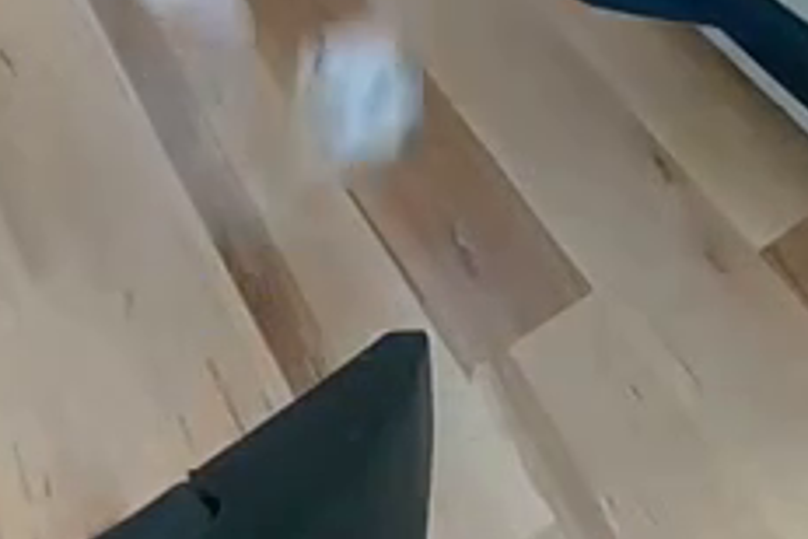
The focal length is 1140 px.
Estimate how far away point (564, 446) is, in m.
0.307
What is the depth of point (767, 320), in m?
0.316
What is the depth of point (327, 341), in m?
0.338
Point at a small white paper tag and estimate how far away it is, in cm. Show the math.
Pixel: (351, 92)
Endpoints: (306, 94), (421, 94)
Apparent size = 421 - 306 = 115 px
True size ≈ 4.1 cm
Depth = focal length * true size / apparent size = 1140 * 4.1 / 115 = 40.6 cm
